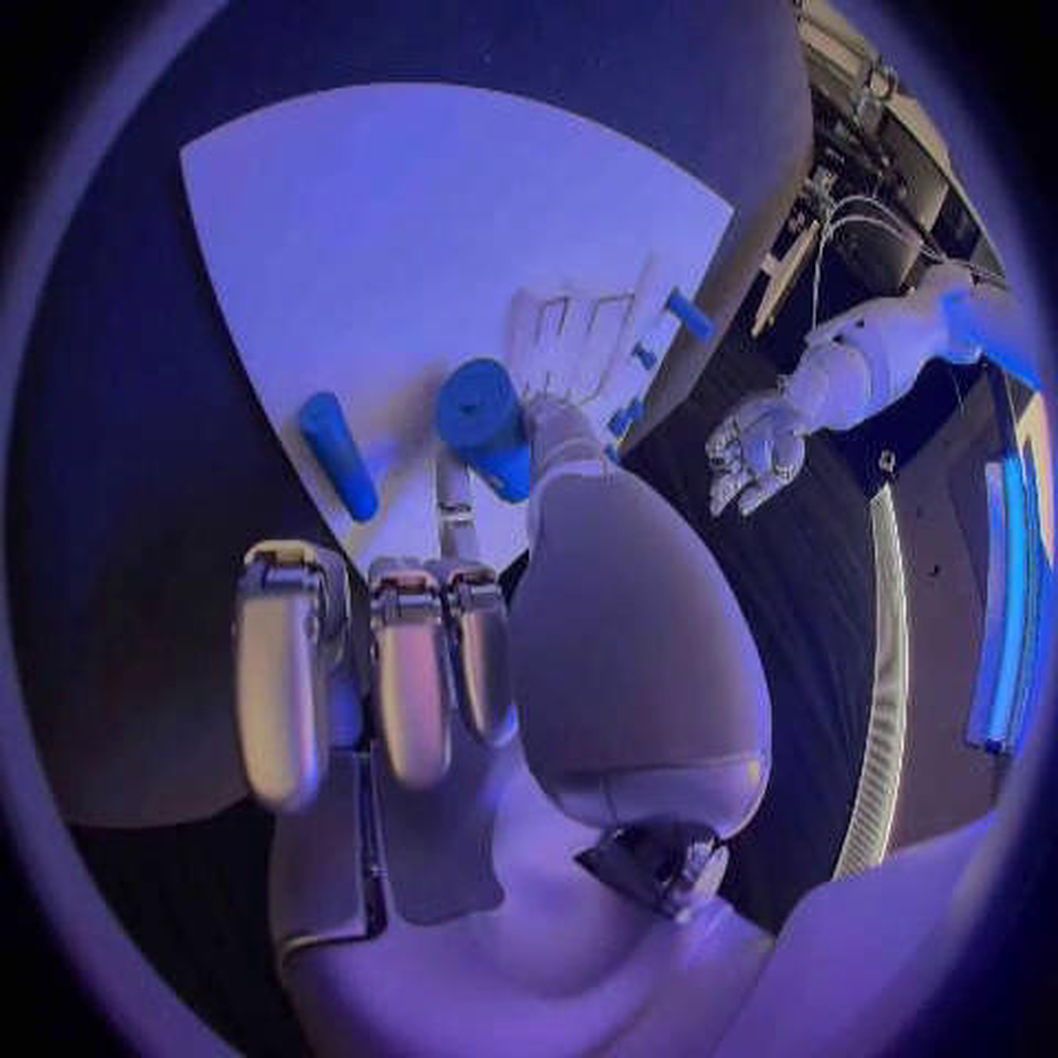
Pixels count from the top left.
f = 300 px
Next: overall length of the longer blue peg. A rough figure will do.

~0.04 meters

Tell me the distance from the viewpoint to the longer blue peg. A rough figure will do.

~0.08 meters

